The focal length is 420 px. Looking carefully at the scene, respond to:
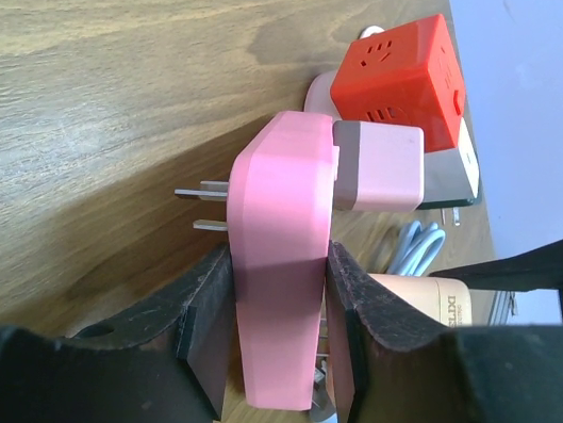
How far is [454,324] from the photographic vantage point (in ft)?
0.568

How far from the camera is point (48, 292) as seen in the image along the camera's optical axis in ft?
0.456

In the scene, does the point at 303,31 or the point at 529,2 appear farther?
the point at 529,2

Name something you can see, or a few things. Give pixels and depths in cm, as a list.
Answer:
- red cube socket [400,81]: 21.5 cm
- pink plug-in adapter [283,218]: 12.2 cm
- pale pink USB charger [380,165]: 19.3 cm

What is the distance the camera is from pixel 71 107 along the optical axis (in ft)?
0.491

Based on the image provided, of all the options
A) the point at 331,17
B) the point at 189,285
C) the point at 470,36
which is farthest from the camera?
the point at 470,36

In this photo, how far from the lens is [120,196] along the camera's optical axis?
0.533 feet

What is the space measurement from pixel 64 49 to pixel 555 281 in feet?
0.787

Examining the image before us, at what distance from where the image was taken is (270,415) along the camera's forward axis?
0.223 metres

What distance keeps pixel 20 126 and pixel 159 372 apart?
108 mm

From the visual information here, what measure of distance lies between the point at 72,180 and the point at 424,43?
0.185m

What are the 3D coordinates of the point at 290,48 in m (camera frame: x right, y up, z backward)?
(0.006, 0.104, -0.264)

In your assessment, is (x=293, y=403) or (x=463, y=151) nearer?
(x=293, y=403)

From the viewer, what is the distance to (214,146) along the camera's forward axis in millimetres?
205

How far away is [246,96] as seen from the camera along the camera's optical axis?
22.7 centimetres

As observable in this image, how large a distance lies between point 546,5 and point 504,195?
31.3 centimetres

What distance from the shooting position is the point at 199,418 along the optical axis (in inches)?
3.65

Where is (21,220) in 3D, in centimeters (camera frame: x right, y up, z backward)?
(-8.2, -0.3, -13.4)
